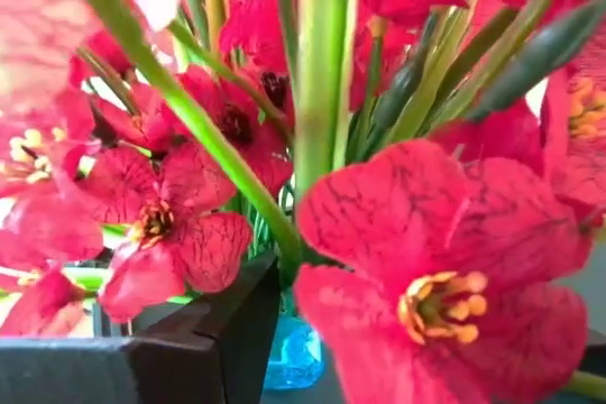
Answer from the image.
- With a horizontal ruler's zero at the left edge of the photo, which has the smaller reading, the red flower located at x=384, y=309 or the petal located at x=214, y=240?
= the petal
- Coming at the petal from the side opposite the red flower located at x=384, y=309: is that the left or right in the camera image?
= left
